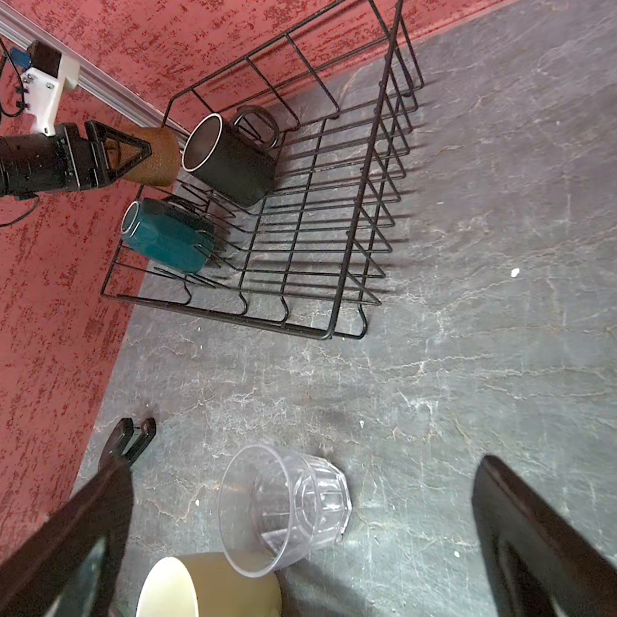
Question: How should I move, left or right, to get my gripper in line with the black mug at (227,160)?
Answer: Relative to the gripper, the black mug at (227,160) is on the left.

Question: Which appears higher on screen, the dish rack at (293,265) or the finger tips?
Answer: In the frame, the dish rack at (293,265) appears higher than the finger tips.

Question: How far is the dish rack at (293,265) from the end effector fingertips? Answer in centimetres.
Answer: The gap from the gripper tips to the dish rack at (293,265) is around 40.7 cm.

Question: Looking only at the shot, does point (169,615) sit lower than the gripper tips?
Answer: Yes.

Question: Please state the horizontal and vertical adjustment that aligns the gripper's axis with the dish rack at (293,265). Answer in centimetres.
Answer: The alignment correction needed for the dish rack at (293,265) in gripper coordinates is 0.7 cm left and 14.1 cm down.

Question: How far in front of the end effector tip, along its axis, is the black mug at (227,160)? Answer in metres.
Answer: Along where the gripper points, the separation between its tips and the black mug at (227,160) is 0.433 m.

